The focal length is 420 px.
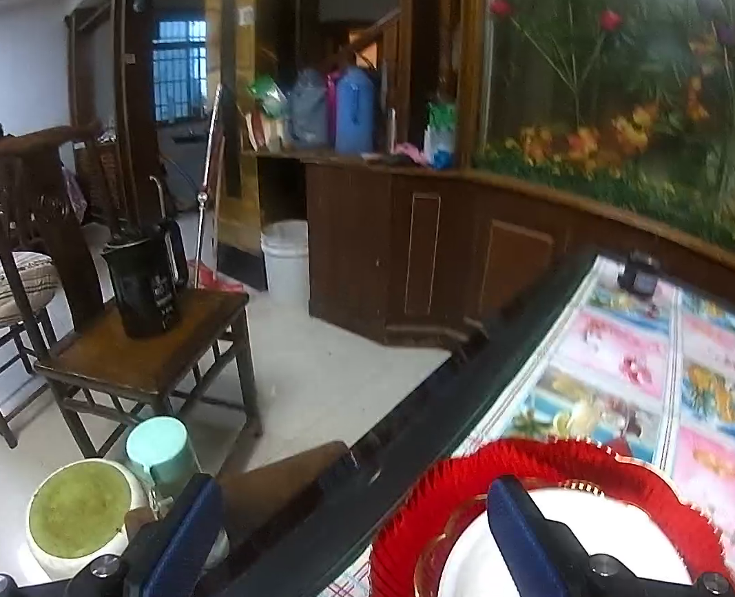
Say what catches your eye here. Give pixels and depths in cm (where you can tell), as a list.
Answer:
- green-topped stool (81, 511): 54.7 cm
- red gold-rimmed plate (428, 595): 13.8 cm
- red fluted plate (505, 467)
- black jug (147, 292): 82.8 cm
- flowered cloth (725, 396)
- mint cup (160, 450): 32.8 cm

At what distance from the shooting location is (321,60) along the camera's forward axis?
188.1 cm

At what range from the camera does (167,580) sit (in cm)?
6.3

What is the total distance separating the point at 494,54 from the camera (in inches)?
49.60

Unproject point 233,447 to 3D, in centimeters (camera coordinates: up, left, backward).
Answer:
(-40.8, 37.4, -108.7)

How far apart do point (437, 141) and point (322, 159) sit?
0.442 metres

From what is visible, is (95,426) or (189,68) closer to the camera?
(95,426)

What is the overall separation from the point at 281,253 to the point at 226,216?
1.616ft

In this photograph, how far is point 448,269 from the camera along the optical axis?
5.208 feet

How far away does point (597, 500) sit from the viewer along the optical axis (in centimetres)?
16.5

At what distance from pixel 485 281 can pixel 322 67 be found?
4.012ft

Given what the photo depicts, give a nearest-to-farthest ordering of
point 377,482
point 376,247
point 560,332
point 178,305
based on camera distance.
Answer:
1. point 377,482
2. point 560,332
3. point 178,305
4. point 376,247

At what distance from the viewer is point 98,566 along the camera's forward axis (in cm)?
5.8

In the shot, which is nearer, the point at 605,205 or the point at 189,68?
the point at 605,205

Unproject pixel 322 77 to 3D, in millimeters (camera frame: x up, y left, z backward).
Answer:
(935, 176, -1603)

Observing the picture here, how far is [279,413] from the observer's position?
132.2 cm

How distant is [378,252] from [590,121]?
89.0 centimetres

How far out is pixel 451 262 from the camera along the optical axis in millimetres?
1570
